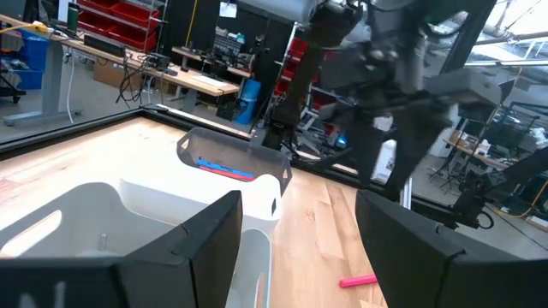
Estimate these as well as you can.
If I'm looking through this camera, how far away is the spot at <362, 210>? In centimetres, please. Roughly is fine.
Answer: 10 centimetres
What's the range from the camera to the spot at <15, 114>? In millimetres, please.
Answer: 2381 millimetres
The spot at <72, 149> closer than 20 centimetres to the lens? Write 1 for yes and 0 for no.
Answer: 0
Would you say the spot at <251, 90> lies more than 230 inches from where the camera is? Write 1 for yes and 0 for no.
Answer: 0
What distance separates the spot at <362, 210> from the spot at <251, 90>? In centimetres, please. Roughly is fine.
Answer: 417 centimetres
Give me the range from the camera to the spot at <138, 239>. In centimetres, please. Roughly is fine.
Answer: 28 centimetres
